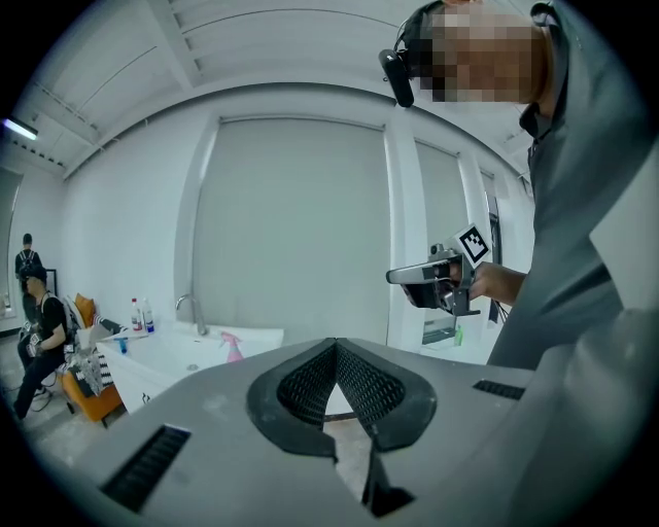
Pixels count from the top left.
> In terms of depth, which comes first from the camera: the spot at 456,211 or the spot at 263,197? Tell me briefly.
the spot at 263,197
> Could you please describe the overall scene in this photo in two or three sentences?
This is a wide-angle view of a bright room with white walls, large covered windows and a white counter with a sink. A person wearing a head-mounted device stands on the right holding a handheld device with a square black-and-white marker on it. On the left, someone in dark clothes is seated, with another person farther back.
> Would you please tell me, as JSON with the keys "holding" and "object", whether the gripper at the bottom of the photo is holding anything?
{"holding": false, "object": null}
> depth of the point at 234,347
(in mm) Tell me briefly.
I'd estimate 464 mm.
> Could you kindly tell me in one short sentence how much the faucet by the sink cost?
I'm afraid I can't tell the faucet's price from a photo.
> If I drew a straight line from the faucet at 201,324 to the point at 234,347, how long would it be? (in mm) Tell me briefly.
~490 mm
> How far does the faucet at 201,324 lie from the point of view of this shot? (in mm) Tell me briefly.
I'd say 721 mm.
